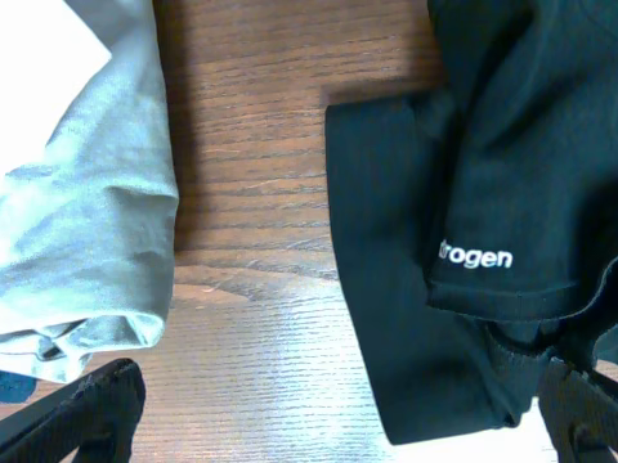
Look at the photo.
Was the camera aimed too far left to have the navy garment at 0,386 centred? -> No
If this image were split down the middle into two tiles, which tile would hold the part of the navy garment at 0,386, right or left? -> Left
